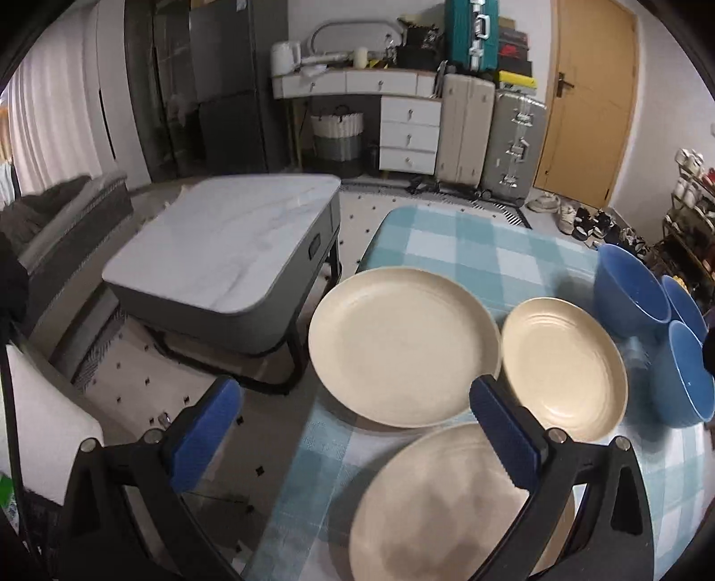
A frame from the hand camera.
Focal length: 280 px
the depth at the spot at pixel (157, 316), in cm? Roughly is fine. 54cm
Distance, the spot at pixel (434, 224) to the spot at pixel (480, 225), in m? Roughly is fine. 0.09m
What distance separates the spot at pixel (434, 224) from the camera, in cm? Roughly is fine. 46cm
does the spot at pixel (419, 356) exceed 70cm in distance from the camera Nope
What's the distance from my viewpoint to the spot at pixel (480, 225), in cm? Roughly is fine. 46cm
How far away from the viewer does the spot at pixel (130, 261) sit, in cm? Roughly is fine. 56cm
